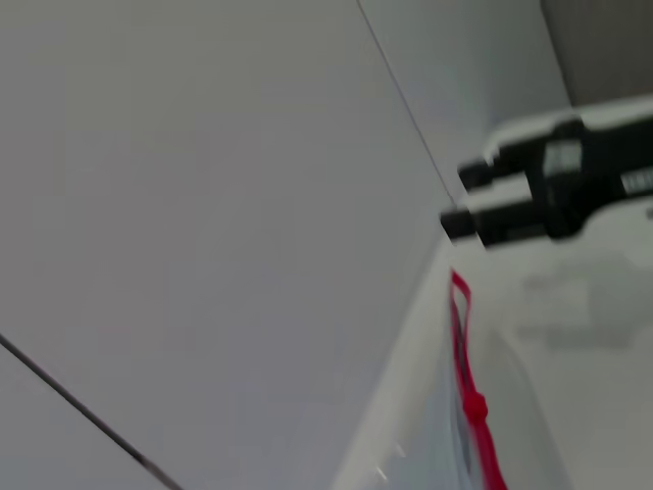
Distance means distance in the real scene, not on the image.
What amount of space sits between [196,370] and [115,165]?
135 mm

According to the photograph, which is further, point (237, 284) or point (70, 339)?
point (237, 284)

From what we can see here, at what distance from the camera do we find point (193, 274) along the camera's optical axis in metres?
0.39

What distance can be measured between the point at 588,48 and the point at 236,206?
2.471 feet

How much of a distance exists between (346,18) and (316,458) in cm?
36.3

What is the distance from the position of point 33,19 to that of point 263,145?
0.566ft

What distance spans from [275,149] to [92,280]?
17.5 cm

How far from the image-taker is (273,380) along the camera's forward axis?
1.467 feet

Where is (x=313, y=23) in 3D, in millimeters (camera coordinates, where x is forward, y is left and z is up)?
(499, 5, 179)

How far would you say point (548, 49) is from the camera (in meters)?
0.94

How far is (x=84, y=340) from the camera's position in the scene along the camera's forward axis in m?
0.34

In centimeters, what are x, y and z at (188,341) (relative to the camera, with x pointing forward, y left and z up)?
(38.9, 8.2, -5.9)

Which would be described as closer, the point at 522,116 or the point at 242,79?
the point at 242,79

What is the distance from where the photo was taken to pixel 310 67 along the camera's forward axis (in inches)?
19.49

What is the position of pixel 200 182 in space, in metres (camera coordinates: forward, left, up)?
(0.401, 0.077, 0.042)

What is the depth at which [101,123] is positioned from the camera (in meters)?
0.35

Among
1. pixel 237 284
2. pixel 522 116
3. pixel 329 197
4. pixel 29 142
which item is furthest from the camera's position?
pixel 522 116

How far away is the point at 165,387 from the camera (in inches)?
14.72

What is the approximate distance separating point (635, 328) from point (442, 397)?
0.497 feet

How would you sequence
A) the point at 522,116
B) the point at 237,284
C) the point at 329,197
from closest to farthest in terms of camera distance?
the point at 237,284, the point at 329,197, the point at 522,116

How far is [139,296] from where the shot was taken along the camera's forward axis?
0.36 metres

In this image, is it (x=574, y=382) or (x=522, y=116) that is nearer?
(x=574, y=382)

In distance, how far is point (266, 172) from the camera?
0.45 m
